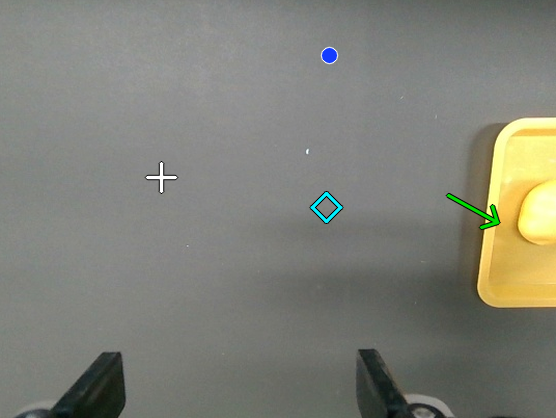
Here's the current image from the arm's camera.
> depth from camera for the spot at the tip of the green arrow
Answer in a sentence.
I'd say 0.577 m.
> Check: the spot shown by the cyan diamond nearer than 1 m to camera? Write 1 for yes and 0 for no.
1
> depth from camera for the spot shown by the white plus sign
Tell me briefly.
Roughly 0.563 m.
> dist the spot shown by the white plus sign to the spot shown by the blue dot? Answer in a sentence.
The distance is about 0.279 m.
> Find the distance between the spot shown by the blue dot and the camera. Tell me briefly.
Approximately 0.531 m.
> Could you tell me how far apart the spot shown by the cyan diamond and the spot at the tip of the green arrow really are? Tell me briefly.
Approximately 0.245 m.
